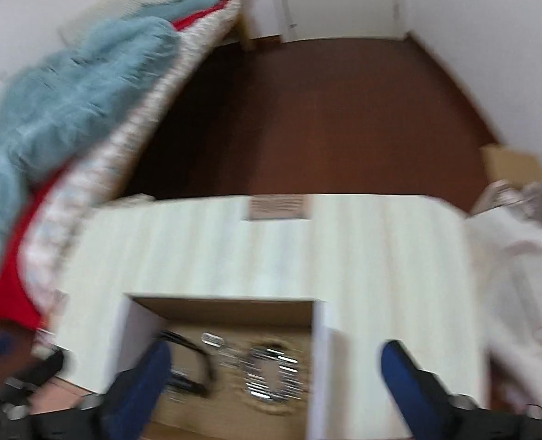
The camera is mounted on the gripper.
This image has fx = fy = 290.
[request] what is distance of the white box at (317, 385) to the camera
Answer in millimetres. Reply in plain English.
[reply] It's roughly 158 millimetres from the lens.
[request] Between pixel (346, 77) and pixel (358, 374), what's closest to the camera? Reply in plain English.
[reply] Pixel (358, 374), I think.
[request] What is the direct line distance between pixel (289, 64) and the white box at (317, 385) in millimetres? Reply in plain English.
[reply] It's about 1831 millimetres.
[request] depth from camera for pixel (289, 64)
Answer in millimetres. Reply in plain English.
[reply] I'd estimate 1620 millimetres.
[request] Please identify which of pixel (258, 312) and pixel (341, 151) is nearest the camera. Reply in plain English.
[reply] Pixel (258, 312) is closest.
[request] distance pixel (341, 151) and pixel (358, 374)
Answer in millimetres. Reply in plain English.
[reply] Best guess: 929 millimetres.
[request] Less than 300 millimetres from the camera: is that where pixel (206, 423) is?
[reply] Yes
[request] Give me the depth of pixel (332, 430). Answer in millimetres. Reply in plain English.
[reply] Somewhere near 190 millimetres.
